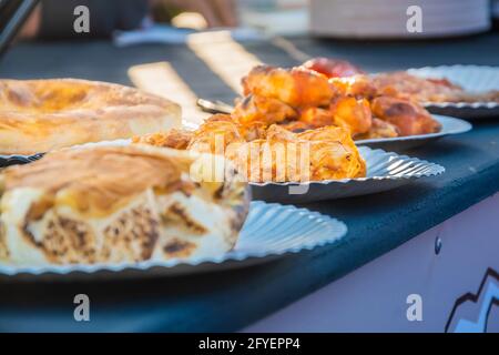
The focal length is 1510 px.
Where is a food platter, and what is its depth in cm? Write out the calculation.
Pixel: (384, 141)
Edges: (197, 103), (468, 130)
Size in pixels = √((468 − 197)² + (130 − 103)²) = 272 px
Physical size ≈ 24.2 cm
Depth = focal length × physical size / size in pixels = 1510 × 24.2 / 272 = 134.3 cm
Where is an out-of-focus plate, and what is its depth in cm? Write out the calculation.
Pixel: (339, 189)
Edges: (253, 198), (441, 166)
Size in pixels = √((441 − 253)² + (198 − 166)²) = 191 px
Physical size ≈ 13.5 cm
Depth = focal length × physical size / size in pixels = 1510 × 13.5 / 191 = 106.7 cm
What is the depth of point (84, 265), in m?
0.843
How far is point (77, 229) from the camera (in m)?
0.843
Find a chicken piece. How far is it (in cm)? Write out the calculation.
Pixel: (301, 155)
Edges: (230, 158), (359, 154)
Size in pixels = √((359 − 230)² + (158 − 154)²) = 129 px
Physical size ≈ 9.2 cm
Depth = focal length × physical size / size in pixels = 1510 × 9.2 / 129 = 107.7 cm
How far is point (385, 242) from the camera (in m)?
1.027
